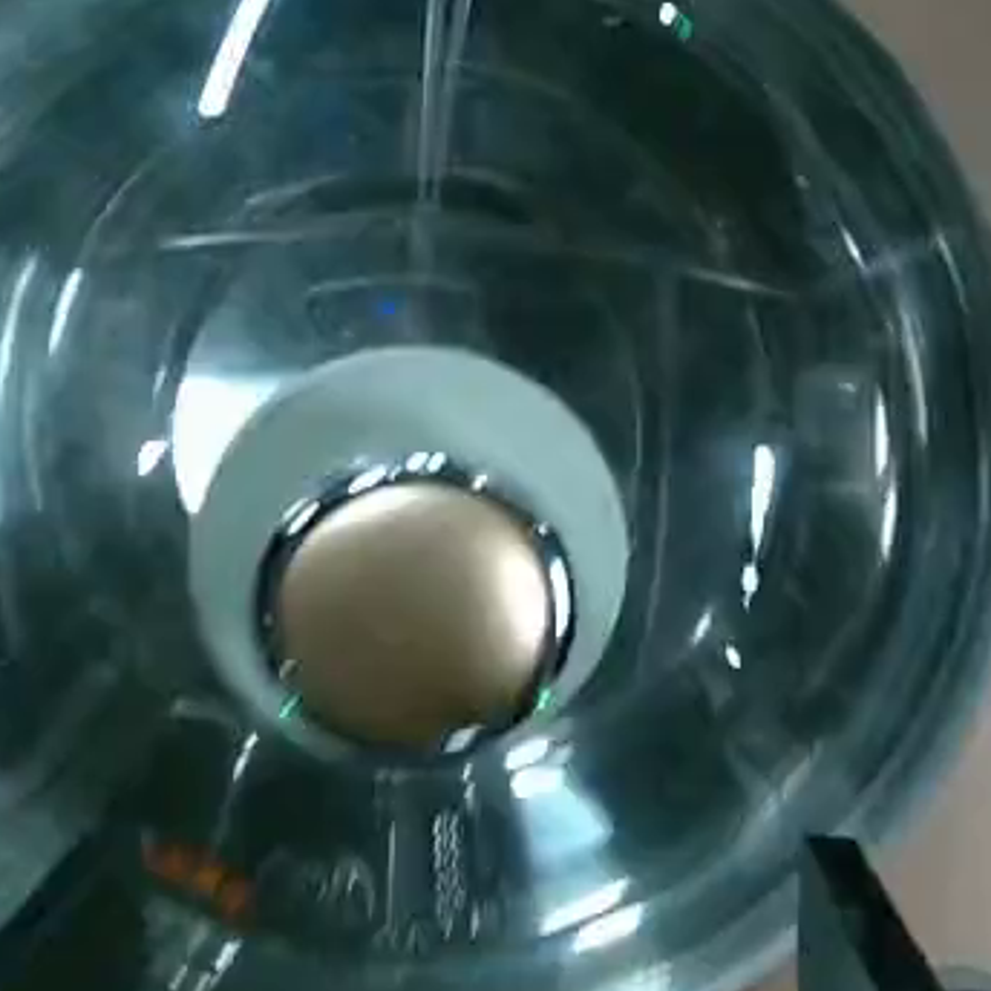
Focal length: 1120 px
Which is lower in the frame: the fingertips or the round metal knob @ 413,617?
The fingertips.
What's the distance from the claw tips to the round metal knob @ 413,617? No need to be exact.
Roughly 4 centimeters.
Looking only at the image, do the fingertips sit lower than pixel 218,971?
No.
